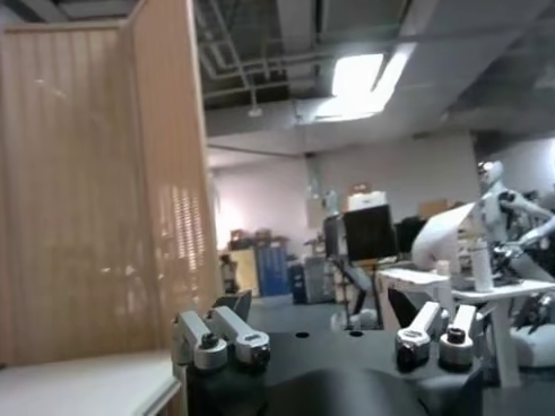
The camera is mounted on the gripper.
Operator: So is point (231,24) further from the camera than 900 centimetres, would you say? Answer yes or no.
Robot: no
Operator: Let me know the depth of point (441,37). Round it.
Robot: 435 centimetres
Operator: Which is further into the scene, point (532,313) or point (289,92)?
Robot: point (289,92)
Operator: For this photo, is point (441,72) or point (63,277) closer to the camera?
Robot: point (63,277)
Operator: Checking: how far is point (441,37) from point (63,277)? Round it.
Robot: 465 centimetres
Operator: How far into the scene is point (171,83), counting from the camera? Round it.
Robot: 134 centimetres
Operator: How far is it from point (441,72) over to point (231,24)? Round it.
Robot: 301 centimetres
